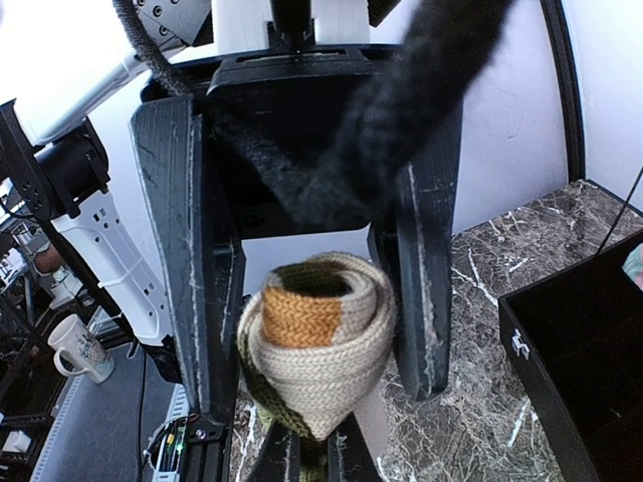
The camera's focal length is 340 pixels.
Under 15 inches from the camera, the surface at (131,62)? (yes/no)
Yes
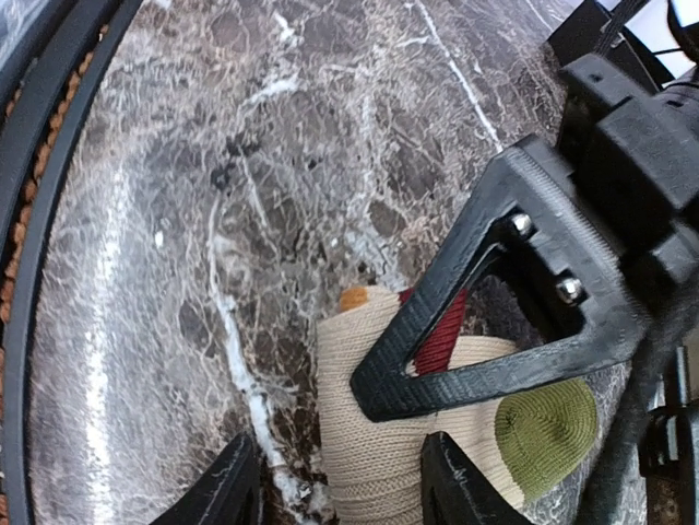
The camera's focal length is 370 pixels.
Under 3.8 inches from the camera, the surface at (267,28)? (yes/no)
No
